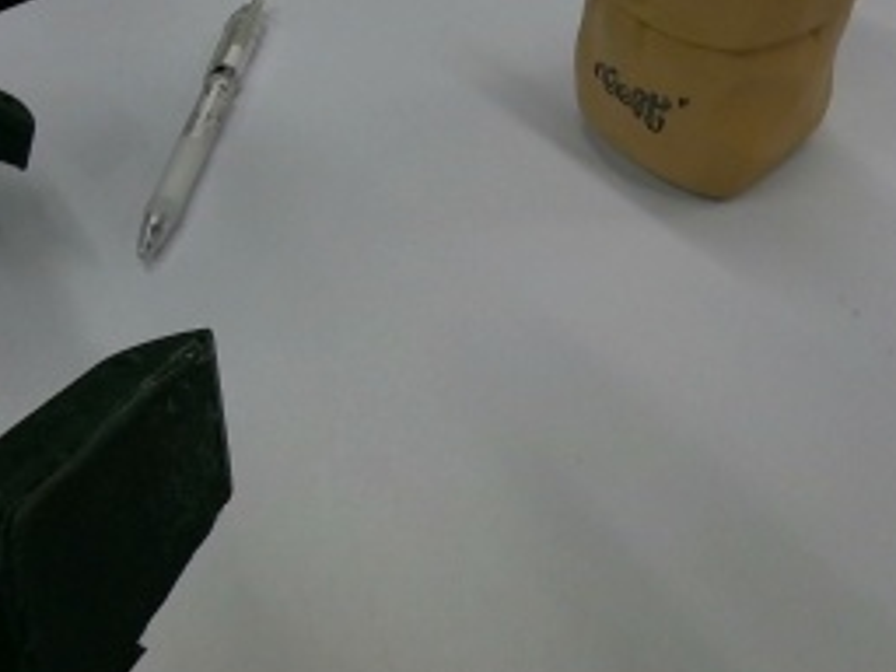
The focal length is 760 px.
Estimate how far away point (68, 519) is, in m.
0.06
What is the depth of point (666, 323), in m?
0.22
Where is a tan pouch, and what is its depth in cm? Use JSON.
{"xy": [719, 33], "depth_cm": 20.2}
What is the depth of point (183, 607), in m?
0.19
